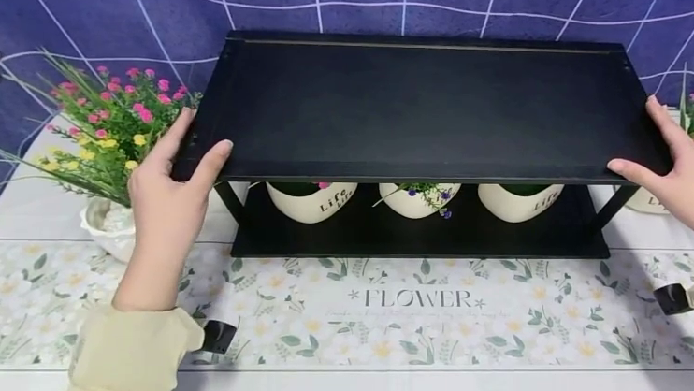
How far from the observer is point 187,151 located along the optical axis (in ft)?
1.397

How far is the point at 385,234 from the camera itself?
1.968 ft

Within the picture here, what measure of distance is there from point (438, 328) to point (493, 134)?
0.809 feet

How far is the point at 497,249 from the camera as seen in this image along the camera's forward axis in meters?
0.548

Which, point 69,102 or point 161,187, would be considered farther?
point 69,102

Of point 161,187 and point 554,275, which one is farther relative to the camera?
point 554,275

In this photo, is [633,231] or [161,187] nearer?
[161,187]

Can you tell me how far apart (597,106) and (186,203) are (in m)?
0.397

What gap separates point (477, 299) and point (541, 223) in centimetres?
14.5

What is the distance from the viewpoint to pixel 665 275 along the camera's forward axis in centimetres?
49.9

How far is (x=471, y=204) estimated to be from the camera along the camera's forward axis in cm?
58.8

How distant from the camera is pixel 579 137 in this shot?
0.397 metres

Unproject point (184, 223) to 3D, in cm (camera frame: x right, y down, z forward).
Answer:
(-12.6, 2.3, 38.5)

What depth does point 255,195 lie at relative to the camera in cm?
60.4

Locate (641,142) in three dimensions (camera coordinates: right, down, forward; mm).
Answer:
(286, -57, 391)

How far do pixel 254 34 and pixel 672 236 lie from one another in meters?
0.600

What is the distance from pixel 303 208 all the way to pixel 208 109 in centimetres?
16.3

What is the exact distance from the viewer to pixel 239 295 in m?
0.544

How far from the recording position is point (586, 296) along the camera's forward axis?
0.494 m

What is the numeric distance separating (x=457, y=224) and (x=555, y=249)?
0.426ft

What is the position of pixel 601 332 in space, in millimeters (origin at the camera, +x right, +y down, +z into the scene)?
(286, 173, 470)
